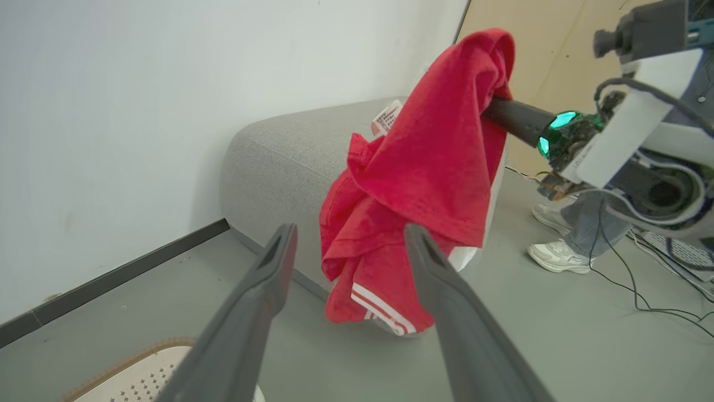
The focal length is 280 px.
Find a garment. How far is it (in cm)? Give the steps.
Pixel: (417, 176)
Edge pixels: (347, 159), (490, 191)
Size in the image = √((490 − 347)² + (191 − 159)²) = 147 px
Real size ≈ 10.8 cm
Distance from the camera = focal length × real size / size in the image = 280 × 10.8 / 147 = 20.6 cm
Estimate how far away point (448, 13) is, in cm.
136.2
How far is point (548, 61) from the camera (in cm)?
148.6
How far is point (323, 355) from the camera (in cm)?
56.6
